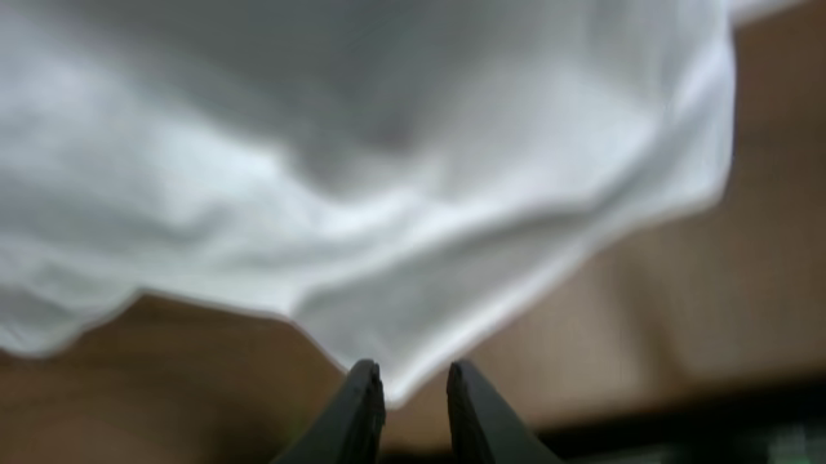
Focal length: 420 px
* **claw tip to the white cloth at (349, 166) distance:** 0.07 m.
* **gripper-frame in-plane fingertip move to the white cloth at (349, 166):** 0.02 m to the left, 0.03 m up.
